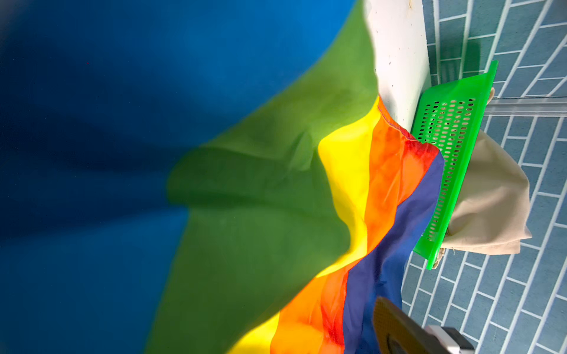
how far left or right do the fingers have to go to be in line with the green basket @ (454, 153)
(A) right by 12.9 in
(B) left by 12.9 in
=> A
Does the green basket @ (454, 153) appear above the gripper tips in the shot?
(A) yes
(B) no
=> A
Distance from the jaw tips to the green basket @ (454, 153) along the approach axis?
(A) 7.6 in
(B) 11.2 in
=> B
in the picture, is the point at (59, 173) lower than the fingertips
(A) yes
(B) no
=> B
